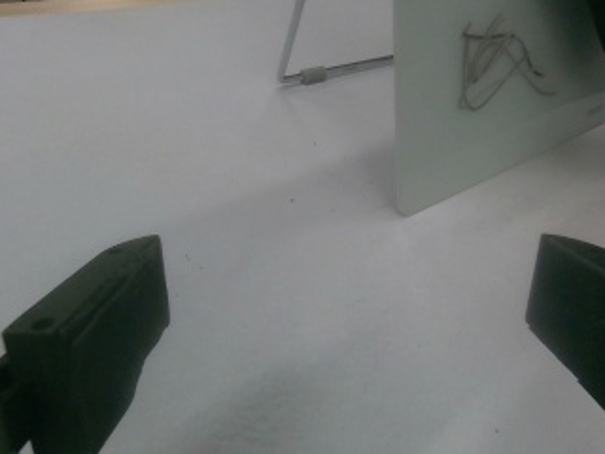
camera-to-board at (492,93) distance (m) = 0.21
less depth (the surface at (142,417) vs the surface at (524,193)) = surface at (142,417)
depth to the surface at (579,133) (m) = 0.28
the surface at (449,42) to the board at (492,93) straight line (m) = 0.05
the surface at (449,42) depth (m) = 0.18
the surface at (50,322) or the surface at (29,290) in front = surface at (50,322)
